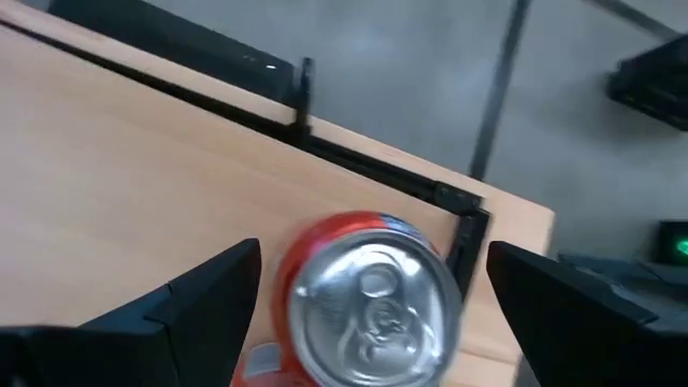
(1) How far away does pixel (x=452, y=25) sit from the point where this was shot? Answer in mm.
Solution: 1400 millimetres
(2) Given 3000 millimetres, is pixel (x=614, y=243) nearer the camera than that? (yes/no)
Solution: yes
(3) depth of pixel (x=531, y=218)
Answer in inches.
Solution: 17.0 inches
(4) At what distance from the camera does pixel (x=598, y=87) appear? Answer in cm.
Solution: 156.6 centimetres
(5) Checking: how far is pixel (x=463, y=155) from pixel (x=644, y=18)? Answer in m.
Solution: 1.225 metres
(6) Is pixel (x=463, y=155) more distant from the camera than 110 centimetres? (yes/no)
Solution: yes
